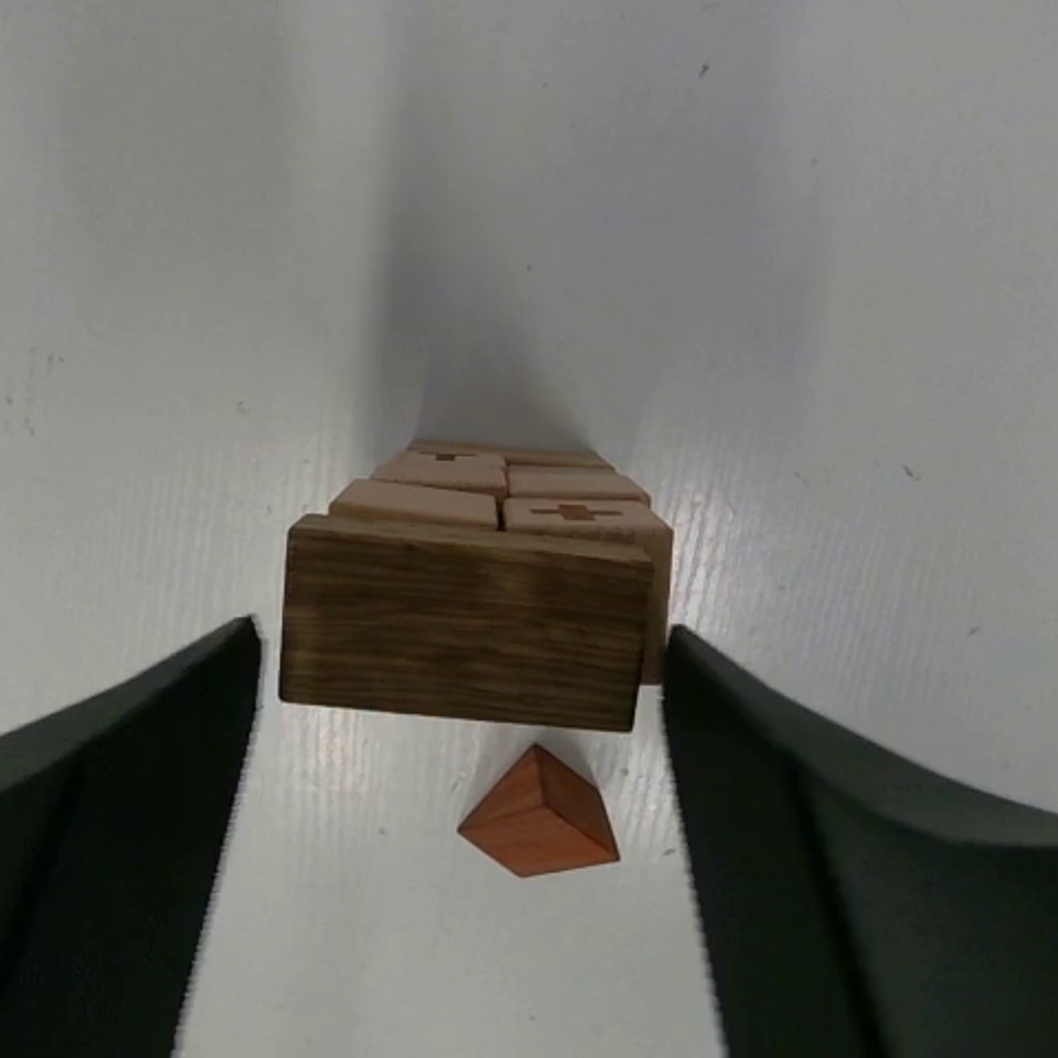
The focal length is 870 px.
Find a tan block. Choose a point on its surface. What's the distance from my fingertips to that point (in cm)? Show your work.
Where the fingertips would meet: at (456, 637), depth ≈ 14.9 cm
Tan block: at (373, 501), depth ≈ 15.3 cm
Ahead = object depth - fingertip depth = 15.3 - 14.9 = 0.4 cm
Right of the fingertips ≈ -1.5 cm
Down from the fingertips ≈ -2.4 cm
Distance = √(ahead² + right² + down²) = √(0.4² + (-1.5)² + (-2.4)²) = 2.9 cm
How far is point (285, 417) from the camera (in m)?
0.264
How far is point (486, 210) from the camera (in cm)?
25.3
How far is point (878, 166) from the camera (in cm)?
25.2
